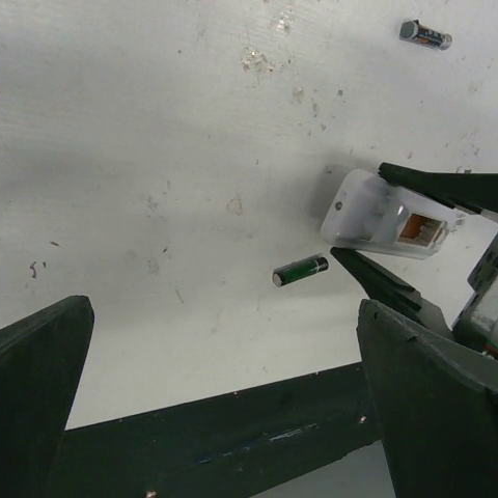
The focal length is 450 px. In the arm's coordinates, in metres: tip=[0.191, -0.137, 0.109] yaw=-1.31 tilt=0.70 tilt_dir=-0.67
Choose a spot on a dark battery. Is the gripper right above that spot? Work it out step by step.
Dark battery: at (417, 33)
Spot straight below the gripper: (116, 207)
Error right in the picture ≈ 0.197 m
Error up in the picture ≈ 0.077 m
Picture right, in the arm's axes = (cos(yaw), sin(yaw)) = (cos(-1.31), sin(-1.31)) = (0.258, -0.966)
Picture up, in the arm's axes = (-sin(yaw), cos(yaw)) = (0.966, 0.258)
Move = error right × picture right + error up × picture up = 0.197 × (0.258, -0.966) + 0.077 × (0.966, 0.258) = (0.125, -0.170) m
Goal = tip + move = (0.191, -0.137) + (0.125, -0.170) = (0.316, -0.307) m
Length of the move = √(0.125² + (-0.170)²) = 0.211 m
Lined up (within 0.02 m)? 0.211 ≥ 0.02, so no
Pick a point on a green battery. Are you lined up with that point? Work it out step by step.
Green battery: at (307, 267)
Spot straight below the gripper: (116, 207)
Error right in the picture ≈ 0.127 m
Error up in the picture ≈ -0.071 m
Picture right, in the arm's axes = (cos(yaw), sin(yaw)) = (cos(-1.31), sin(-1.31)) = (0.258, -0.966)
Picture up, in the arm's axes = (-sin(yaw), cos(yaw)) = (0.966, 0.258)
Move = error right × picture right + error up × picture up = 0.127 × (0.258, -0.966) + (-0.071) × (0.966, 0.258) = (-0.036, -0.141) m
Goal = tip + move = (0.191, -0.137) + (-0.036, -0.141) = (0.155, -0.278) m
Length of the move = √((-0.036)² + (-0.141)²) = 0.146 m
Lined up (within 0.02 m)? 0.146 ≥ 0.02, so no
